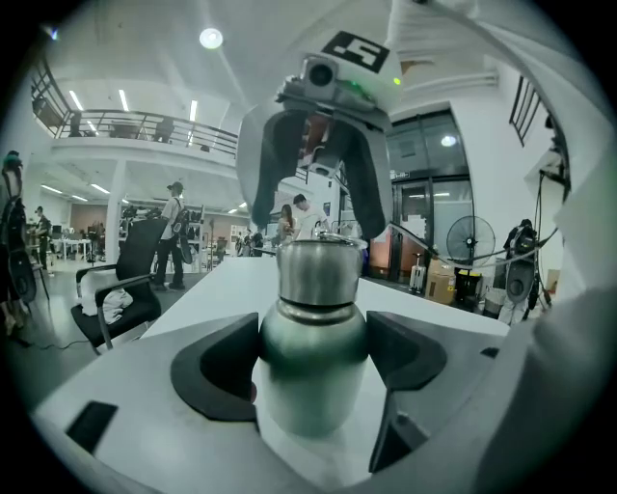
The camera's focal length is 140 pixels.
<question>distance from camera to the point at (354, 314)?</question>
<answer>81 millimeters</answer>
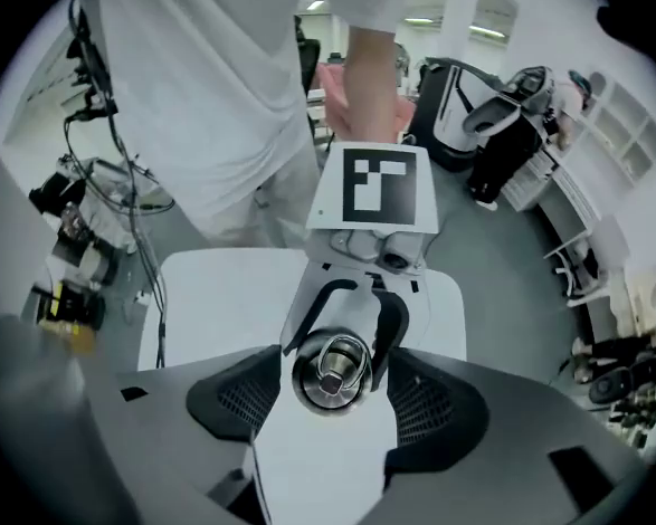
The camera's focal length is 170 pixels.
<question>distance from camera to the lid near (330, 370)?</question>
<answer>89 millimeters</answer>
